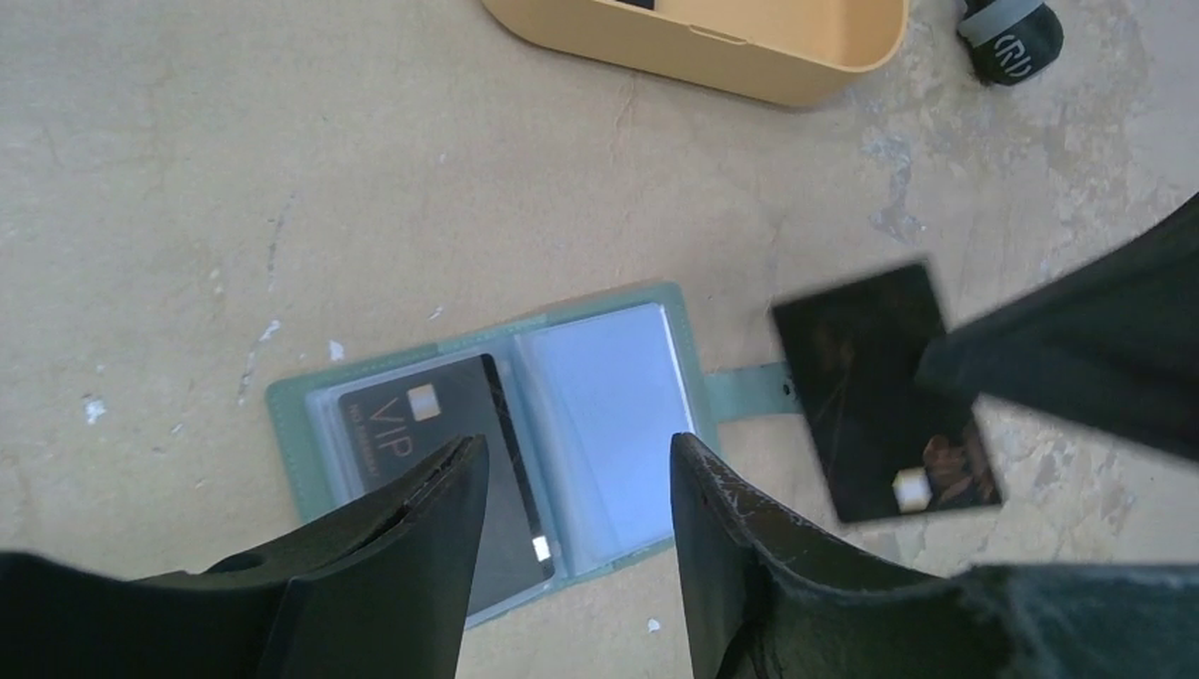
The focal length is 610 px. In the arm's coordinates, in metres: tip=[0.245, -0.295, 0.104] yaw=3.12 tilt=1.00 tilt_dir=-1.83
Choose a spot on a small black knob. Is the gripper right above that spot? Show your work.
Small black knob: at (1007, 28)
Where the gripper would land: (511, 440)
Error right in the picture ≈ 0.246 m
Error up in the picture ≈ 0.208 m
Picture right, in the arm's axes = (cos(yaw), sin(yaw)) = (cos(3.12), sin(3.12)) = (-1.000, 0.022)
Picture up, in the arm's axes = (-sin(yaw), cos(yaw)) = (-0.022, -1.000)
Move = error right × picture right + error up × picture up = 0.246 × (-1.000, 0.022) + 0.208 × (-0.022, -1.000) = (-0.251, -0.203) m
Target = tip + move = (0.245, -0.295) + (-0.251, -0.203) = (-0.006, -0.498) m
Distance to move = √((-0.251)² + (-0.203)²) = 0.323 m
Lined up (within 0.02 m)? 0.323 ≥ 0.02, so no
